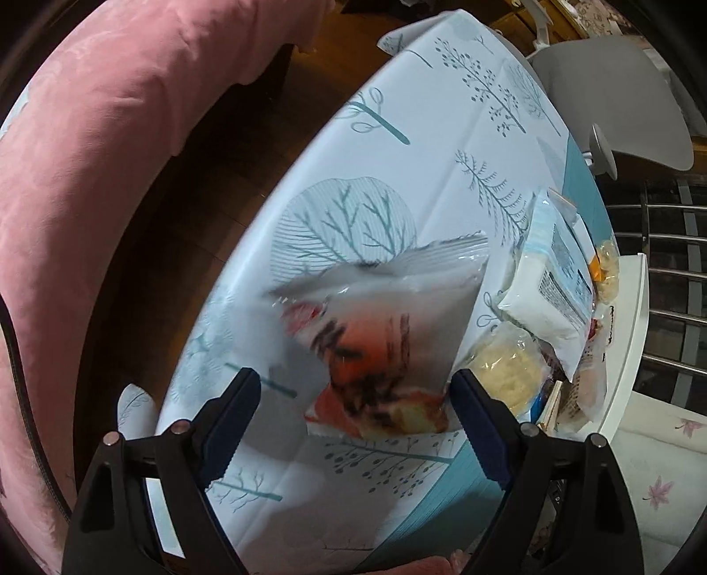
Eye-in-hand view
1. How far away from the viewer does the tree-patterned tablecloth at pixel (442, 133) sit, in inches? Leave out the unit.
6.3
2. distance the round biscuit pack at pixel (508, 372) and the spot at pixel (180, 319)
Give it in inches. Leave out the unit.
29.8
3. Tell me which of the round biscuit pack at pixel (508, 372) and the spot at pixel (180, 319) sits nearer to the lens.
round biscuit pack at pixel (508, 372)
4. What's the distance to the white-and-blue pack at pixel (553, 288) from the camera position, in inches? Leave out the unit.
7.0
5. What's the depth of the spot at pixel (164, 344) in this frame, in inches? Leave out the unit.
25.1
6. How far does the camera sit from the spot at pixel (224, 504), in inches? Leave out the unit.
5.1
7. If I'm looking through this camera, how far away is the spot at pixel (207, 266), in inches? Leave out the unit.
26.1
